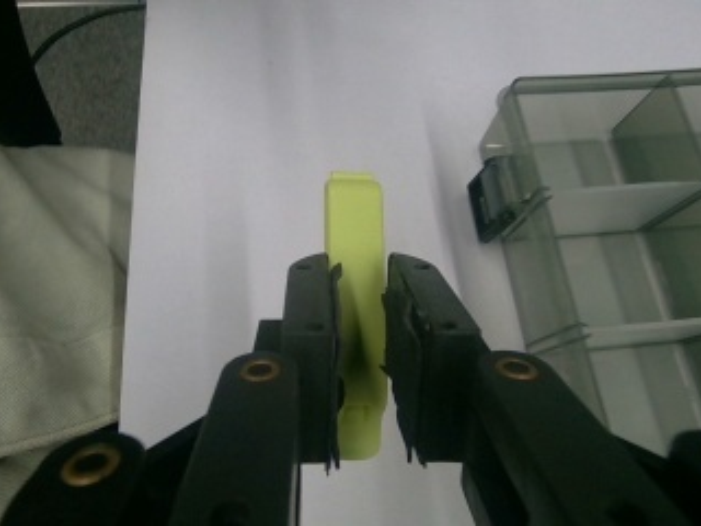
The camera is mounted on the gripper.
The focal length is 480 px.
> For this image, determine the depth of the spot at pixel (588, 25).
Roughly 25.6cm.
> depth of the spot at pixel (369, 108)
Roughly 22.6cm.
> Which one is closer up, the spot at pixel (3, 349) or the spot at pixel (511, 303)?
The spot at pixel (3, 349).
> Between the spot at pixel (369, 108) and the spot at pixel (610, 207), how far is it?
Roughly 11.0cm.
